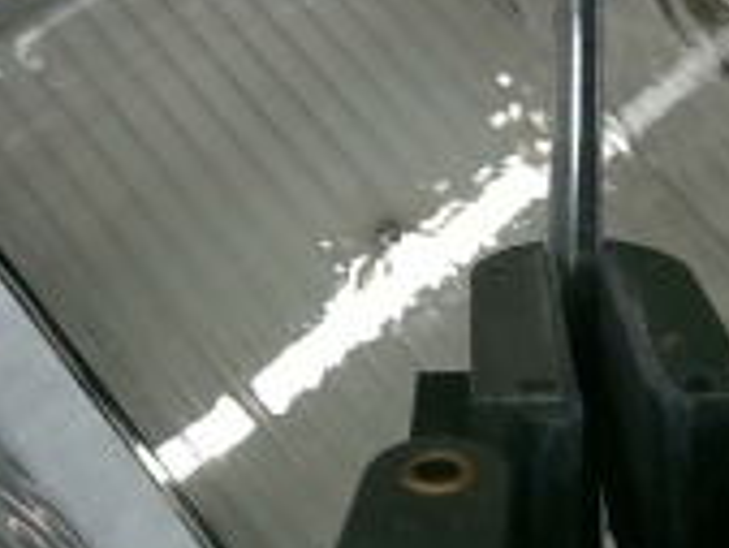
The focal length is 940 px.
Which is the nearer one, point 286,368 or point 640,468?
point 640,468

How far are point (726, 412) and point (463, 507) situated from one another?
0.87 inches

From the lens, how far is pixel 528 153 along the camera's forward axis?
0.868 feet

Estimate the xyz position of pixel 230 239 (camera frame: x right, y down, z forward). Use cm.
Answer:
(-3.5, -0.9, 25.8)

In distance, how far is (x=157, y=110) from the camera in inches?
10.61

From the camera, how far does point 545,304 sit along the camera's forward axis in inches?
3.59

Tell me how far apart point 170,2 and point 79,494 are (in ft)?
0.46

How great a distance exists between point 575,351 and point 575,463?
0.02 meters

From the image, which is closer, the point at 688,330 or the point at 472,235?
the point at 688,330

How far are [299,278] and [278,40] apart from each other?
72 millimetres

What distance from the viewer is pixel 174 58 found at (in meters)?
0.28

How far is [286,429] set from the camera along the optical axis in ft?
0.80

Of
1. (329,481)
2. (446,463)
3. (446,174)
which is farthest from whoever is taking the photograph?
(446,174)

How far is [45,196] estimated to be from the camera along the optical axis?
0.859 feet

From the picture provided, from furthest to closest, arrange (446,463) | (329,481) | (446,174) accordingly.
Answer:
(446,174) → (329,481) → (446,463)

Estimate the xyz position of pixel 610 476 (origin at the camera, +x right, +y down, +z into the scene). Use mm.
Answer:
(24, 19, 88)

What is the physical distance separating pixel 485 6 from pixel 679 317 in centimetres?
21.3

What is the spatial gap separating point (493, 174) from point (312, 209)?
5.1 centimetres

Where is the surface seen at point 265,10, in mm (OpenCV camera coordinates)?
(-28, -77, 279)

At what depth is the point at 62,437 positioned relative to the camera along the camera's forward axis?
0.24 m

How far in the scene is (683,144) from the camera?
0.829 ft

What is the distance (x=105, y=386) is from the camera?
0.807ft

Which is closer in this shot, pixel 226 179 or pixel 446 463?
pixel 446 463
